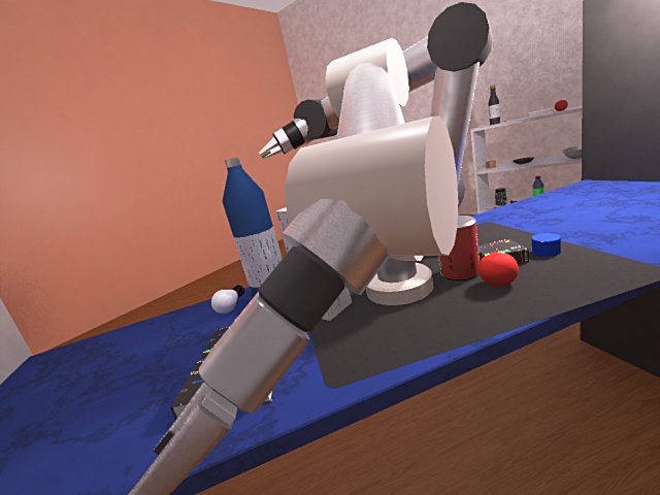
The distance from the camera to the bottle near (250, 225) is 0.67 metres.
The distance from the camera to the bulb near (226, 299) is 0.69 metres.
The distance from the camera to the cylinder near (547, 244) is 0.63 metres.
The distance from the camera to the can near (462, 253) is 0.60 metres.
